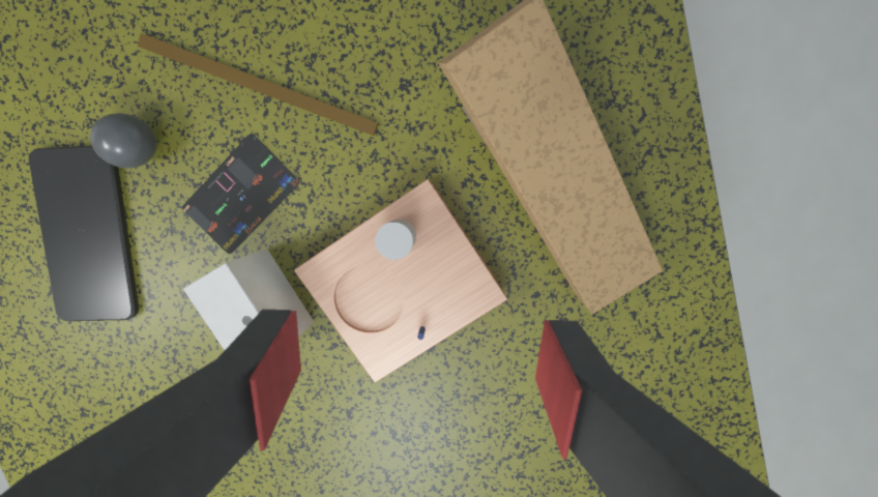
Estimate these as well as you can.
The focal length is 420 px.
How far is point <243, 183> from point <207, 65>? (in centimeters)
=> About 9 centimeters.
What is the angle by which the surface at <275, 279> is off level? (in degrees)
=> About 90 degrees.
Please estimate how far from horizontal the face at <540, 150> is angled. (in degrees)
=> About 20 degrees.
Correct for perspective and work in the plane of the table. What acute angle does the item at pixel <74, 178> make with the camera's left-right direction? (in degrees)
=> About 88 degrees.
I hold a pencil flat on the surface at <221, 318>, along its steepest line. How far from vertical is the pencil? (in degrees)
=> About 90 degrees.
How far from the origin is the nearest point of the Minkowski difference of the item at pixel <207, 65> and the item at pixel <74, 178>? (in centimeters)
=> About 8 centimeters.
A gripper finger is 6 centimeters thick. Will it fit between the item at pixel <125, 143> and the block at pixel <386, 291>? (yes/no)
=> Yes.
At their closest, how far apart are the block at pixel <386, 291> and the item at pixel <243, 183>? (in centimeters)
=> About 5 centimeters.
